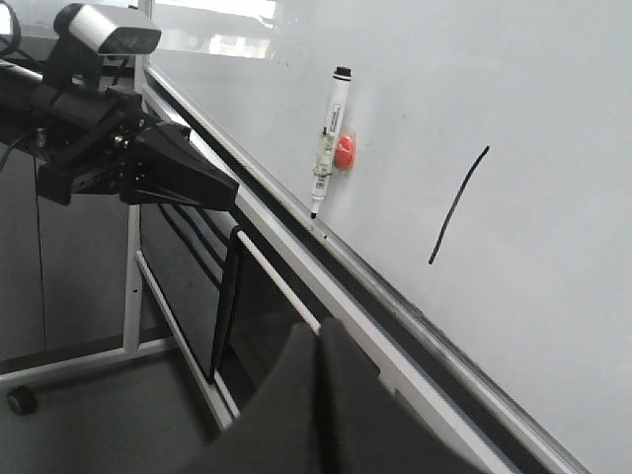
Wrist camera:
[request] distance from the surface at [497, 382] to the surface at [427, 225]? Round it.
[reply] about 12 centimetres
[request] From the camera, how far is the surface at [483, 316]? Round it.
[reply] about 32 centimetres
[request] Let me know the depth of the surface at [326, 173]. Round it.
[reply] about 44 centimetres
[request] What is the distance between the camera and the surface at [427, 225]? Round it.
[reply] about 36 centimetres
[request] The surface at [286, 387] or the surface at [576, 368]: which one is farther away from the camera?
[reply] the surface at [576, 368]
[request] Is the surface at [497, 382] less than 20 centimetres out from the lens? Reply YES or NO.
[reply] NO
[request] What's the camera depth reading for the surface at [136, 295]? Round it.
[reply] about 121 centimetres
